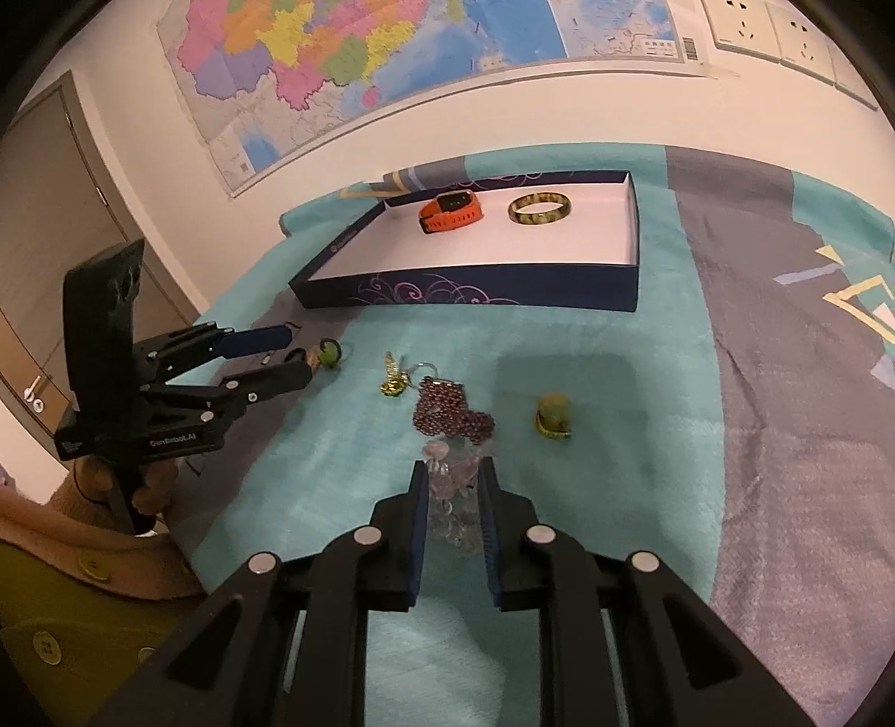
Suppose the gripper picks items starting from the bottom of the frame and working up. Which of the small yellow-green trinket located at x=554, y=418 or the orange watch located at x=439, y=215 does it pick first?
the small yellow-green trinket
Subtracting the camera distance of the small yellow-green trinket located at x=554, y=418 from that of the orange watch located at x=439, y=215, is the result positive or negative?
positive
